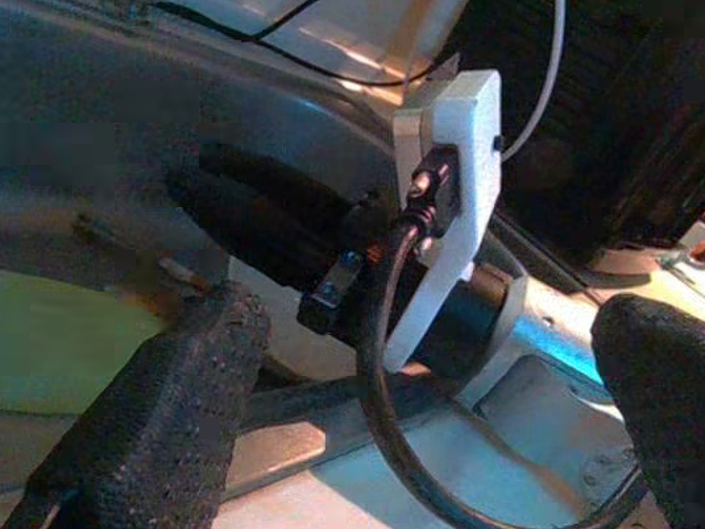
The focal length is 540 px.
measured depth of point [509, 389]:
0.223 m
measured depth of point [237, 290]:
0.096 m
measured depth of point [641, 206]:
0.487 m
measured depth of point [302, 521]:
0.152 m
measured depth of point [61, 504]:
0.056 m
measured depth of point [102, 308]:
0.407 m
